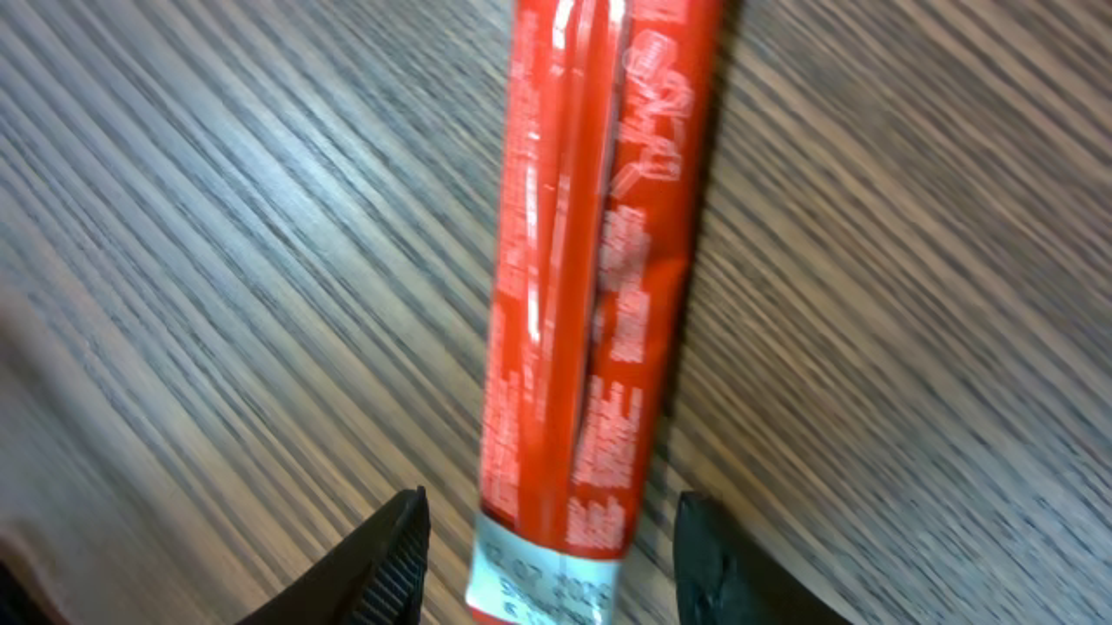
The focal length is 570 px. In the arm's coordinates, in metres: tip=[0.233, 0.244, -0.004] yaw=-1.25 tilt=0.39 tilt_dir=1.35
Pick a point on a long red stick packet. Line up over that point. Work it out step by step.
Long red stick packet: at (612, 58)
Going straight down, the gripper lands at: (549, 517)
Offset right in the picture ≈ 0.009 m
Offset up in the picture ≈ 0.072 m
Picture right, in the arm's axes = (cos(yaw), sin(yaw)) = (cos(-1.25), sin(-1.25)) = (0.315, -0.949)
Picture up, in the arm's axes = (-sin(yaw), cos(yaw)) = (0.949, 0.315)
Move = offset right * picture right + offset up * picture up = 0.009 * (0.315, -0.949) + 0.072 * (0.949, 0.315) = (0.071, 0.014) m
Goal = tip + move = (0.233, 0.244) + (0.071, 0.014) = (0.304, 0.258) m
Length of the move = sqrt(0.071^2 + 0.014^2) = 0.072 m
Lined up to begin with (within 0.02 m)? 0.072 >= 0.02, so no
